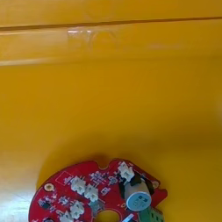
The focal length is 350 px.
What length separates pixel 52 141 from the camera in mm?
227

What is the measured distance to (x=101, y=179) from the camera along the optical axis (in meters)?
0.225

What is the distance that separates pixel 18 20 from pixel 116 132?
0.370 ft

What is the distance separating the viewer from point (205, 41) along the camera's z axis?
0.450 feet

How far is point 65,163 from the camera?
9.22 inches

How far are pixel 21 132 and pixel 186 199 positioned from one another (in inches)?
4.87

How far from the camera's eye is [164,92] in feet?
0.706

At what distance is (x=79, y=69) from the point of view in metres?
0.208

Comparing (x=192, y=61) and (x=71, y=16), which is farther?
(x=192, y=61)

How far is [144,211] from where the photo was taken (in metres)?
0.238

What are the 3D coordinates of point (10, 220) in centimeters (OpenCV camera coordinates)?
(-7.3, 7.9, 25.3)

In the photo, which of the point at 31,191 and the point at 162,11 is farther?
the point at 31,191

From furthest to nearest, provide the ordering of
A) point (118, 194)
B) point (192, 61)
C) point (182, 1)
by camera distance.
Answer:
point (118, 194) > point (192, 61) > point (182, 1)

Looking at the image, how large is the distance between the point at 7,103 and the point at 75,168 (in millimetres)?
58

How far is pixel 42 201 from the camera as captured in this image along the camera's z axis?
228 mm

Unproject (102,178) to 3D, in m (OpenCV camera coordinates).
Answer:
(-0.006, 0.043, 0.225)

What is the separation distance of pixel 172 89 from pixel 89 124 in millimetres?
57

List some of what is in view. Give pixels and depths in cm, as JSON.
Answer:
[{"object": "circuit board", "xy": [97, 219], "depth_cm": 24.6}]
